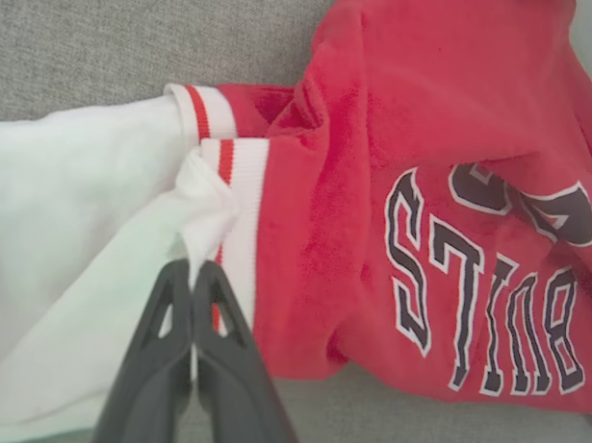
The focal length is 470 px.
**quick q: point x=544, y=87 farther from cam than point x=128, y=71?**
yes

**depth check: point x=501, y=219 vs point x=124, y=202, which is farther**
point x=501, y=219

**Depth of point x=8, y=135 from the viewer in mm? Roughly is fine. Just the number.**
112

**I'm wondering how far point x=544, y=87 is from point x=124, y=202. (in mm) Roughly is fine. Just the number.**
256

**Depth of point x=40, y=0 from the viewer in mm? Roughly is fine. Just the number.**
123

